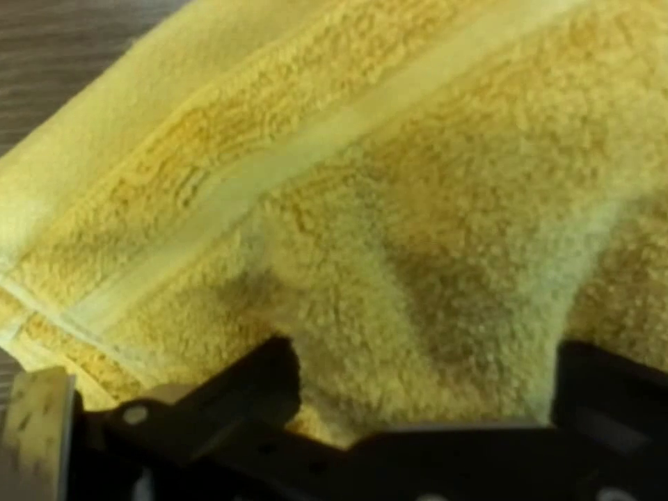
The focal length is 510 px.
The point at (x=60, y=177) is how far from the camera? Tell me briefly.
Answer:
Depth: 13.1 cm.
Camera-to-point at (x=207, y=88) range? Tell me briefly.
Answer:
12.2 cm.
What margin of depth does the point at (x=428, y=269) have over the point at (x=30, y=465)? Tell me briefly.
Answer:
Estimated 4.4 cm.
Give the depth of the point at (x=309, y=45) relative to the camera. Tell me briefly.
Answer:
Looks like 11.8 cm.
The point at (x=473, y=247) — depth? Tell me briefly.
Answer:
Close to 12.4 cm.
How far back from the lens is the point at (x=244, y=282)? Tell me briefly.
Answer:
The camera is 13.4 cm from the point at (x=244, y=282).
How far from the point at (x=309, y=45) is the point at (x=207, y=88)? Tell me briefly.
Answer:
approx 2.6 cm
